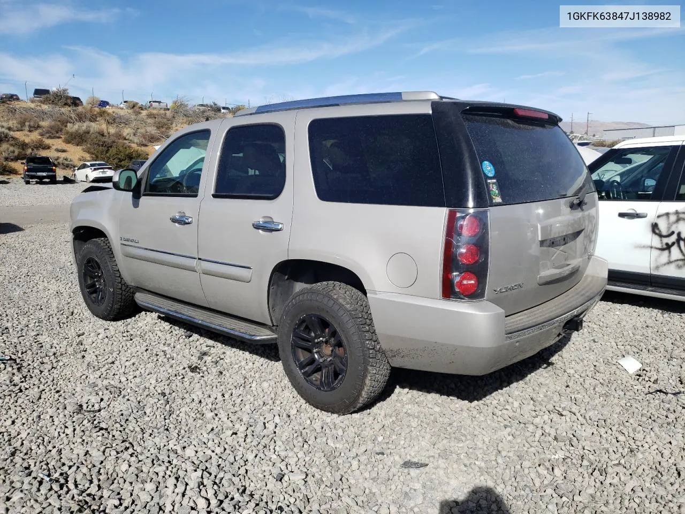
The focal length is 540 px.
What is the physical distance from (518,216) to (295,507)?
76.9 inches

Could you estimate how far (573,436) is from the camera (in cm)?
329

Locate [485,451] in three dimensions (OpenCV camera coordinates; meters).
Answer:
(0.84, 1.13, 3.17)

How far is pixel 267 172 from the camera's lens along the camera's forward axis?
12.8 feet

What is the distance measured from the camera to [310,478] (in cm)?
292

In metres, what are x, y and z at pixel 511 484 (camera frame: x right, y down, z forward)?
(0.89, 1.20, 2.86)

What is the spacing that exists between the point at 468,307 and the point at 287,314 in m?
1.29

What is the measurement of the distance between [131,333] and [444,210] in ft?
11.3

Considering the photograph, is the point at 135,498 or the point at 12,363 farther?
the point at 12,363

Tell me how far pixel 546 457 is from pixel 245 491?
5.53ft

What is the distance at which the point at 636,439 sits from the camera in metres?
3.24

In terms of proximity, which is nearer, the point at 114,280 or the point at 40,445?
the point at 40,445

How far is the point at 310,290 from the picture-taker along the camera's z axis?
3529 mm

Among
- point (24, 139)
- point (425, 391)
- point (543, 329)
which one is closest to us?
point (543, 329)

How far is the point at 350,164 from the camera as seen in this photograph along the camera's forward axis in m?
3.44

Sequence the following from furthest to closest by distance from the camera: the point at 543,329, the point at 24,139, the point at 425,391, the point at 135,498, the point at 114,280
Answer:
the point at 24,139 > the point at 114,280 > the point at 425,391 > the point at 543,329 > the point at 135,498

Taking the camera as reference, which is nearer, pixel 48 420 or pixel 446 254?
pixel 446 254

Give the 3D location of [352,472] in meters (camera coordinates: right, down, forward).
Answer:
(0.05, 1.19, 2.99)

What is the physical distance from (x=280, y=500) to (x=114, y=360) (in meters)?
2.36

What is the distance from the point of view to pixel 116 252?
5.11 metres

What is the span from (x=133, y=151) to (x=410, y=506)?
4202cm

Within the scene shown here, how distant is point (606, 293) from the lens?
6.29 meters

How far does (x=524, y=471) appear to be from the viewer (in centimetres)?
296
